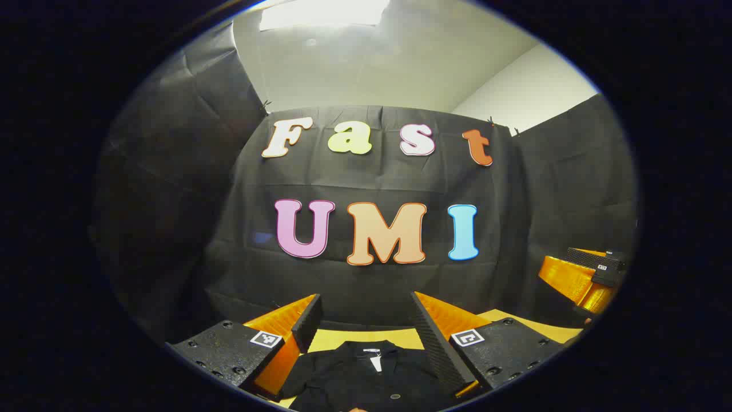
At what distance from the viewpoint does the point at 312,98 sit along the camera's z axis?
195.6 cm

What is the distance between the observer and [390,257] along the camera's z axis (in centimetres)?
72.0

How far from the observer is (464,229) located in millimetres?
718

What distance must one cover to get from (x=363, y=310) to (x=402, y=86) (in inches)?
94.06

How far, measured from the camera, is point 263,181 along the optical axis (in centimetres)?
84.6

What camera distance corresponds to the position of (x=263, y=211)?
798 mm

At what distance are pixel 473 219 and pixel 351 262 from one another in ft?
1.909

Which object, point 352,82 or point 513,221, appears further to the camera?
point 352,82

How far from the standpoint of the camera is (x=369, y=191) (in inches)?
31.17

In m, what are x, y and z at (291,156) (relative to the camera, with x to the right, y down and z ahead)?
(-0.403, -0.317, 0.887)

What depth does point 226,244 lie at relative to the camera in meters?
0.699

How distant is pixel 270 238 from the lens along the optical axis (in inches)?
29.60

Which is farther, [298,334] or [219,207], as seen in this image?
[219,207]

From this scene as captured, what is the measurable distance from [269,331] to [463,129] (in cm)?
115.7

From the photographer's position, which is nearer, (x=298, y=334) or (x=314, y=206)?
(x=298, y=334)

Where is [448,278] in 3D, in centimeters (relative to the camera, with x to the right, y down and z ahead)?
(36.3, 35.0, 68.2)

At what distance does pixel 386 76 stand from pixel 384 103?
49.3 centimetres

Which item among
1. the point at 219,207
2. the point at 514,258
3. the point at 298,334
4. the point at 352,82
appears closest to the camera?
the point at 298,334

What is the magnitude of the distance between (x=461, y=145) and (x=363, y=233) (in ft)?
2.359

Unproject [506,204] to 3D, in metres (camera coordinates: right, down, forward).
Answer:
(0.661, -0.019, 0.666)

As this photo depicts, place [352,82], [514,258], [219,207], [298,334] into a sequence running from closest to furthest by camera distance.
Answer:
[298,334]
[514,258]
[219,207]
[352,82]

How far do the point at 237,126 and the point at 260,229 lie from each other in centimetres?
65.4

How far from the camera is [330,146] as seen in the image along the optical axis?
889 millimetres
